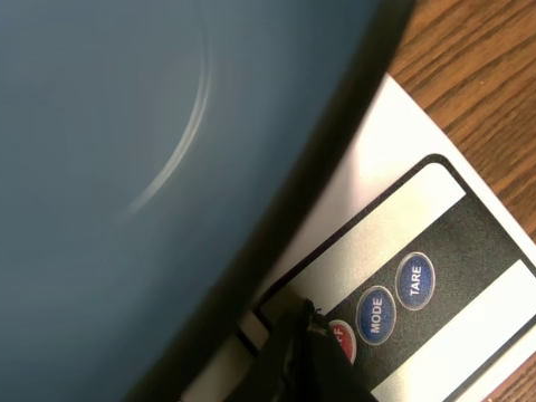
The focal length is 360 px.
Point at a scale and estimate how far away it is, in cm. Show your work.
Location: (431, 283)
Opposite edges: (291, 241), (505, 377)
Size in the image = sqrt((505 - 291)**2 + (377 - 241)**2) = 254 px
True size ~ 7.1 cm
Depth = focal length * true size / size in the image = 360 * 7.1 / 254 = 10.1 cm
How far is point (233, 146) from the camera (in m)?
0.11
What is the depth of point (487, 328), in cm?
10.0
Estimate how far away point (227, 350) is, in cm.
9.6
